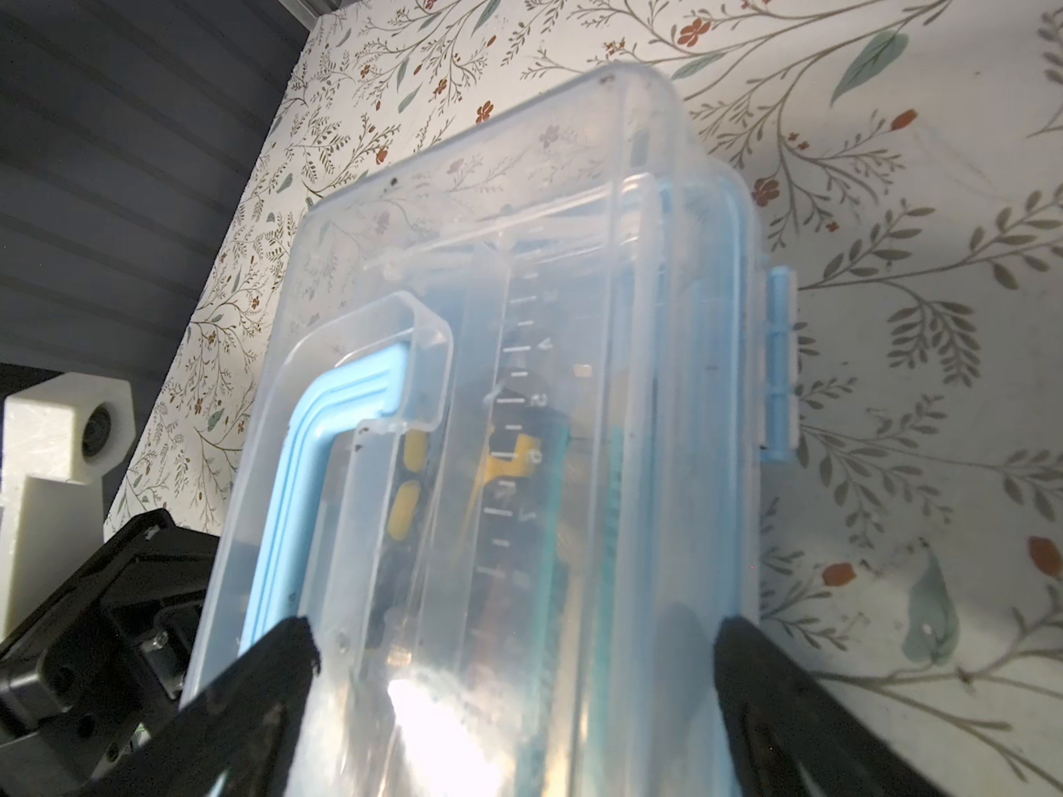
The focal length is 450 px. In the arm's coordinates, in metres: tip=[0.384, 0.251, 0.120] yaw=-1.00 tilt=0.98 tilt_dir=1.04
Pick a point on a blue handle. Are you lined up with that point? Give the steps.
Blue handle: at (296, 497)
Going straight down, the gripper lands at: (661, 607)
Error right in the picture ≈ -0.071 m
Error up in the picture ≈ 0.034 m
Picture right, in the arm's axes = (cos(yaw), sin(yaw)) = (cos(-1.00), sin(-1.00)) = (0.540, -0.841)
Picture up, in the arm's axes = (-sin(yaw), cos(yaw)) = (0.841, 0.540)
Move = error right × picture right + error up × picture up = -0.071 × (0.540, -0.841) + 0.034 × (0.841, 0.540) = (-0.010, 0.078) m
Goal = tip + move = (0.384, 0.251) + (-0.010, 0.078) = (0.374, 0.329) m
Length of the move = √((-0.010)² + 0.078²) = 0.079 m
Lined up (within 0.02 m)? 0.079 ≥ 0.02, so no
